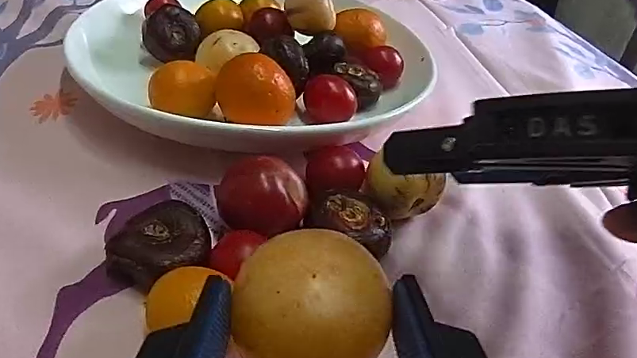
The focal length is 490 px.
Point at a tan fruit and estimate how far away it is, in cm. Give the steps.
Position in the image: (403, 193)
Endpoints: (366, 174), (434, 206)
Span in the image = sqrt((434 - 366)^2 + (206 - 174)^2) = 75 px
True span: about 3.8 cm
Depth = focal length * true span / span in the image = 490 * 3.8 / 75 = 24.8 cm
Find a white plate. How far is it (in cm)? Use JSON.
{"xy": [94, 43], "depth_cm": 31.0}
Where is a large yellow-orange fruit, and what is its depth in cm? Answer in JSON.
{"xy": [312, 310], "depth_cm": 10.9}
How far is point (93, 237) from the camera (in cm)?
21.0
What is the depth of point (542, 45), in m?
0.471
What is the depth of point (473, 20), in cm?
51.5
